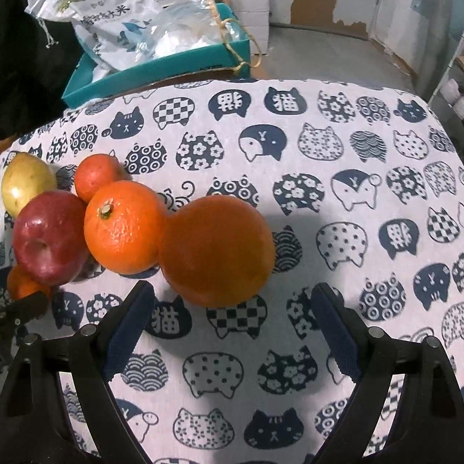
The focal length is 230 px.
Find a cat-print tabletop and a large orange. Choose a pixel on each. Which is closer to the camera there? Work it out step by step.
Cat-print tabletop: at (351, 143), depth ≈ 17.2 cm
Large orange: at (215, 250), depth ≈ 10.7 cm
Depths: 10.7 < 17.2
Closer to the camera: large orange
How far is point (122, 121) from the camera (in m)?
0.19
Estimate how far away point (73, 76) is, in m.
0.30
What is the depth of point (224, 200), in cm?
12.0
